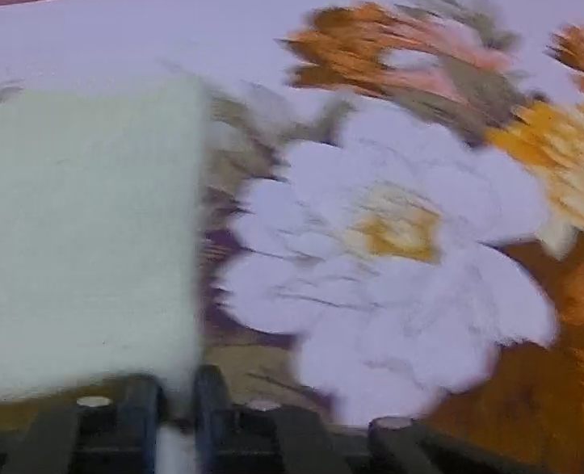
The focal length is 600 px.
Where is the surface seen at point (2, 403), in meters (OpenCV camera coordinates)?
(-0.073, 0.044, 0.138)

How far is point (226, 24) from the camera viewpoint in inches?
13.82

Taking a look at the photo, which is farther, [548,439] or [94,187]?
[94,187]

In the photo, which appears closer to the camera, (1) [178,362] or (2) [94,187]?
(1) [178,362]

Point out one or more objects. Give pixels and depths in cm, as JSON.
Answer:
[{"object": "lilac bedspread", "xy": [475, 214], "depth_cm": 22.6}]

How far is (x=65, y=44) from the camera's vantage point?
33.3cm

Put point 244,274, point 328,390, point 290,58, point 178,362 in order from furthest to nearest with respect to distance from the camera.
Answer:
point 290,58, point 244,274, point 328,390, point 178,362

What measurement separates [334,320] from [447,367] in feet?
0.128

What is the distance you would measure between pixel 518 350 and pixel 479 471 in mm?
108

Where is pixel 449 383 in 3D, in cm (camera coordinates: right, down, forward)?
(4.8, 4.3, 17.2)

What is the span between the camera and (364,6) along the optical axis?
1.221 feet

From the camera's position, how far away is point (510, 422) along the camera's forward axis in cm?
16.1

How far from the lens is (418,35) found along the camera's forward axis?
1.114ft

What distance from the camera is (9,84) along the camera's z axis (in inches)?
11.71

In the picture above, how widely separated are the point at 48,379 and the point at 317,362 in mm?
78

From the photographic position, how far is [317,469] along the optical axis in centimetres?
7.9

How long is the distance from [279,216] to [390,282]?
50 mm

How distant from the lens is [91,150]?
239 millimetres
